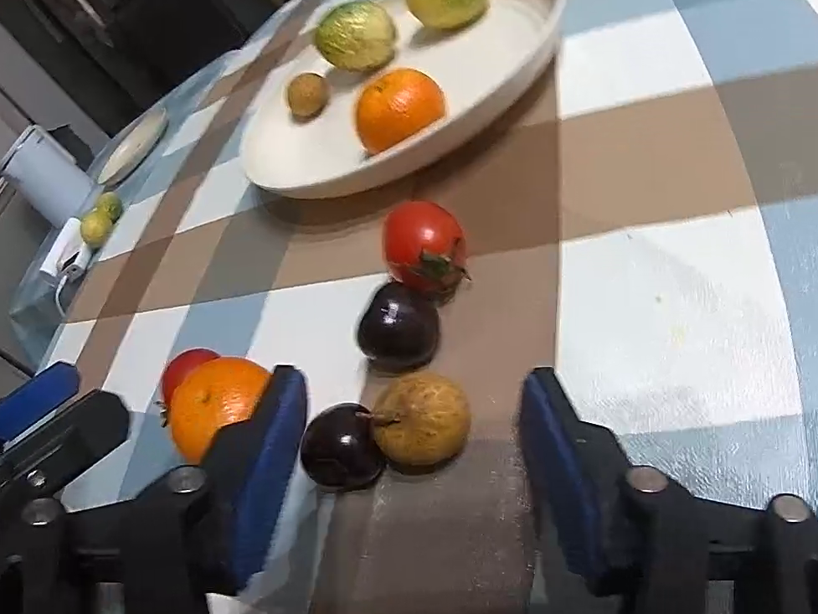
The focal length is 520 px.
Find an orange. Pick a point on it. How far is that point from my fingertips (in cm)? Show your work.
Where the fingertips would meet: pixel (415, 397), depth ≈ 12.9 cm
Orange: pixel (398, 100), depth ≈ 20.5 cm
Ahead = object depth - fingertip depth = 20.5 - 12.9 = 7.6 cm
Right of the fingertips ≈ -0.6 cm
Down from the fingertips ≈ -10.0 cm
Straight-line distance = sqrt(ahead^2 + right^2 + down^2) = sqrt(7.6^2 + (-0.6)^2 + (-10.0)^2) = 12.6 cm
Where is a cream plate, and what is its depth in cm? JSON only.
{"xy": [487, 63], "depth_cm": 24.8}
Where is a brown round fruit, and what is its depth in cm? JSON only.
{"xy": [306, 93], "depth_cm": 29.6}
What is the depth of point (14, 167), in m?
0.87
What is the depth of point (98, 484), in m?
0.21
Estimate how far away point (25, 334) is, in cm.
91.8
